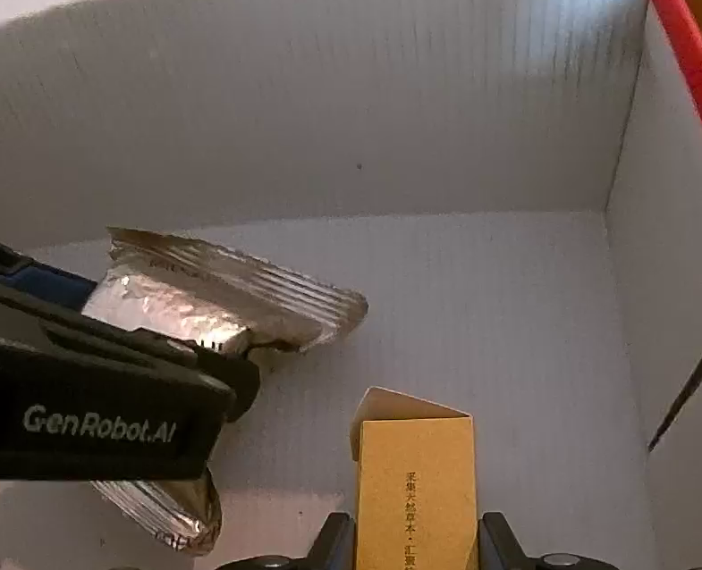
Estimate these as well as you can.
The depth of the white box seen at column 288, row 87 is 21.3cm.
The offset in depth of the foil packet seen at column 241, row 302 relative to the point at column 440, row 529 is 6.1cm.
In the depth comparison of the point at column 387, row 43 and the upright-facing yellow carton seen at column 416, row 534, the closer one is the upright-facing yellow carton seen at column 416, row 534.
